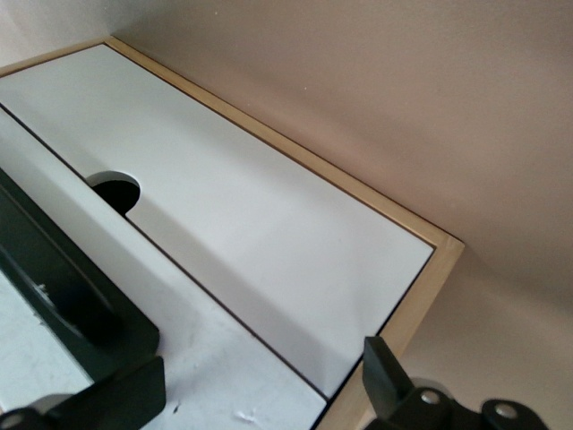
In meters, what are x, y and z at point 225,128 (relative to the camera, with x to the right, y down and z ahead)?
(-0.044, -0.060, 0.238)

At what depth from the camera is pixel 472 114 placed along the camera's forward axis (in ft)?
0.48

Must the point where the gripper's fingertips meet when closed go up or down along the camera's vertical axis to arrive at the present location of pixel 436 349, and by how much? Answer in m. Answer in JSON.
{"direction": "down", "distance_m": 0.044}

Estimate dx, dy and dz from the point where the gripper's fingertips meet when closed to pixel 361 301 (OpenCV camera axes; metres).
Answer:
(0.046, -0.019, 0.002)

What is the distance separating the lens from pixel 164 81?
268 millimetres

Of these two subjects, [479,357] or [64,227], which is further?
[479,357]

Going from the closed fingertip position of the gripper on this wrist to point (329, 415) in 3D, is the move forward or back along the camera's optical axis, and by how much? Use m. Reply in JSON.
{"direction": "back", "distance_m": 0.029}

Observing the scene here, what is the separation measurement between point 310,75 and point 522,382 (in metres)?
0.24

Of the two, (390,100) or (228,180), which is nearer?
(390,100)

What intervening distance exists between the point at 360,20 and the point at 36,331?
196mm

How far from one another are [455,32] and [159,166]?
169 mm

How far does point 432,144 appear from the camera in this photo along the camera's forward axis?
166 millimetres

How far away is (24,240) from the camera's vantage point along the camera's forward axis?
15.5 centimetres

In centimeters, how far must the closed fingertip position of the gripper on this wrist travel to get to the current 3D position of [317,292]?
3.4

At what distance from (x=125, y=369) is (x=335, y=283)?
9.7 centimetres

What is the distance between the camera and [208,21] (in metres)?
0.22

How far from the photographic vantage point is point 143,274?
16.7 centimetres

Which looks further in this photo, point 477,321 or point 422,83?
point 477,321

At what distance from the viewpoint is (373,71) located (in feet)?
0.54

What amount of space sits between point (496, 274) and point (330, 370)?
110mm

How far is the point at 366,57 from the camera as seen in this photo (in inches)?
6.37

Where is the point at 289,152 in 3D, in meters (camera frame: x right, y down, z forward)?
(0.001, -0.041, 0.226)

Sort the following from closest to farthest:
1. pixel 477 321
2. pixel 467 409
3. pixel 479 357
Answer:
pixel 467 409
pixel 477 321
pixel 479 357

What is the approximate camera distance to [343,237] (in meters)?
0.19

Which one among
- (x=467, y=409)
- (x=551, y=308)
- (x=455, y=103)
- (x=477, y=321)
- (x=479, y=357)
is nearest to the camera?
(x=467, y=409)

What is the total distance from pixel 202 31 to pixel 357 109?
0.398ft

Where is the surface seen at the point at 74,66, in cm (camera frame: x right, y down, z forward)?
(-17.0, -11.9, 27.2)
